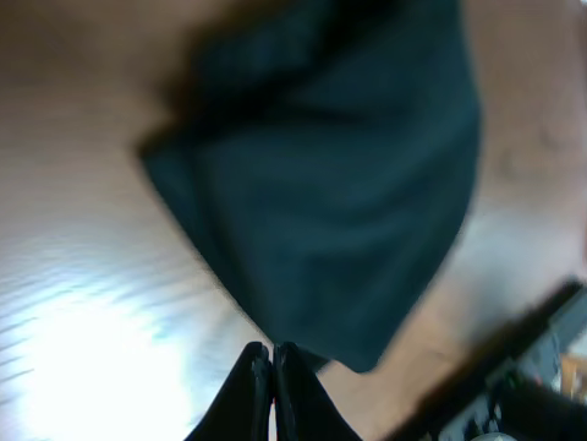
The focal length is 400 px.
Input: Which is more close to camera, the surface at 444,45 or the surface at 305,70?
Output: The surface at 305,70
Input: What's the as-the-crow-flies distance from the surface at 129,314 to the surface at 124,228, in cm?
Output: Roughly 4.9 centimeters
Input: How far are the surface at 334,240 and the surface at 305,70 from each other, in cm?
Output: Roughly 9.7 centimeters
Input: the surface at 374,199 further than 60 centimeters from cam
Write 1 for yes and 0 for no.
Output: 0
